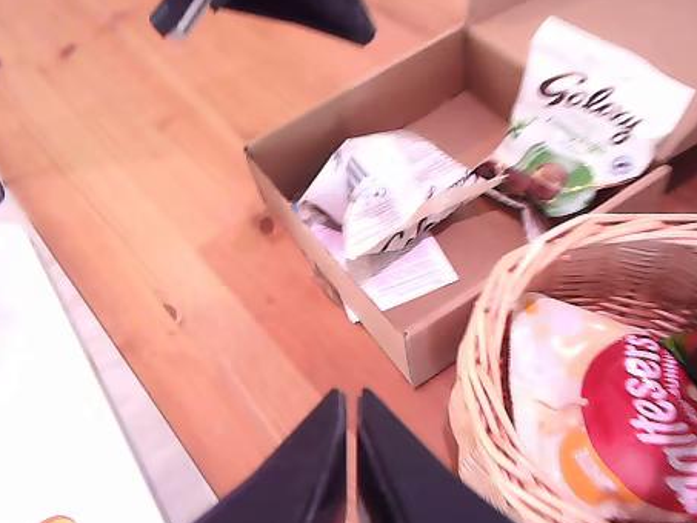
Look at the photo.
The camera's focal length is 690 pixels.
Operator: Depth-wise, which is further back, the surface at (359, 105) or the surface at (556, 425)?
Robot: the surface at (359, 105)
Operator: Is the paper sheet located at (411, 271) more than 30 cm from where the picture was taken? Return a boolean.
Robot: true
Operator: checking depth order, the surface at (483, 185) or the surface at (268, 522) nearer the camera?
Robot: the surface at (268, 522)
